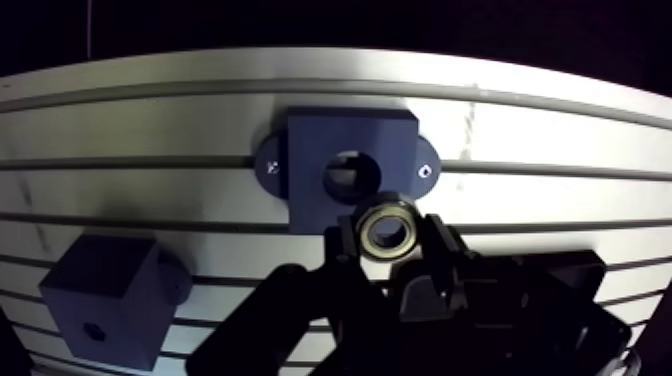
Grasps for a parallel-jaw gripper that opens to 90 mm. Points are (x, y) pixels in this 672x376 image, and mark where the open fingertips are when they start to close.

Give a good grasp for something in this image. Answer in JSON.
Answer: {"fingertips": [[567, 272], [592, 240]]}

